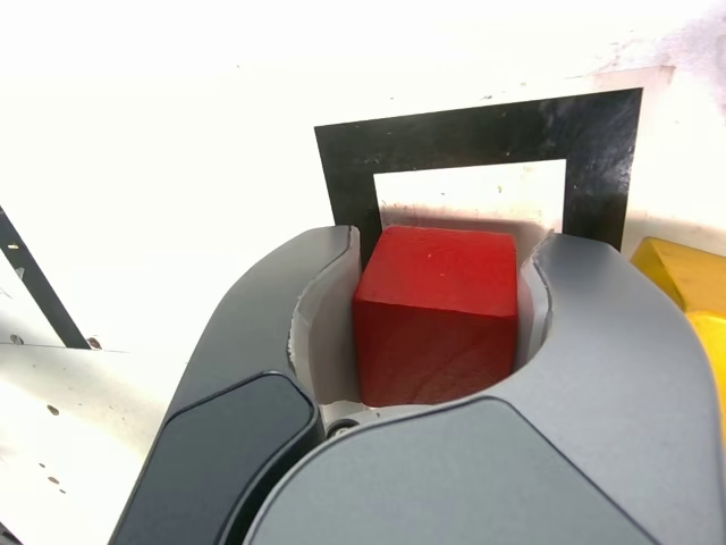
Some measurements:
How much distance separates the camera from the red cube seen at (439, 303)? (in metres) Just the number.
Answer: 0.110
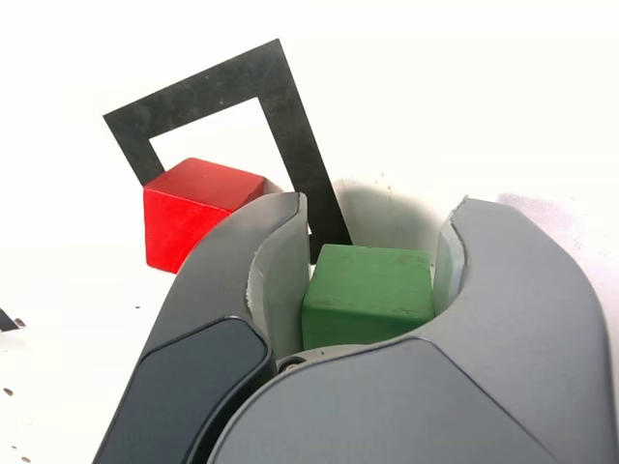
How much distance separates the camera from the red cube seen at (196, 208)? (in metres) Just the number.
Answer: 0.149
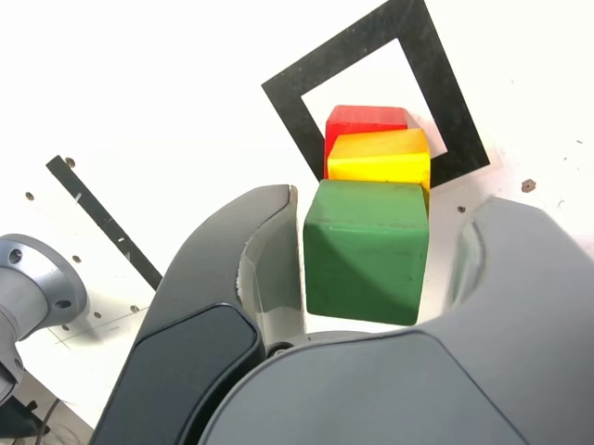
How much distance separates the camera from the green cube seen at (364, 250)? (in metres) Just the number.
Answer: 0.114
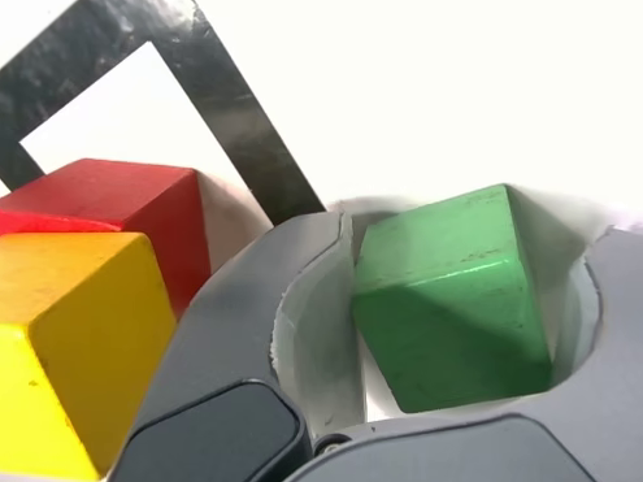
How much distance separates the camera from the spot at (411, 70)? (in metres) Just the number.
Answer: 0.128
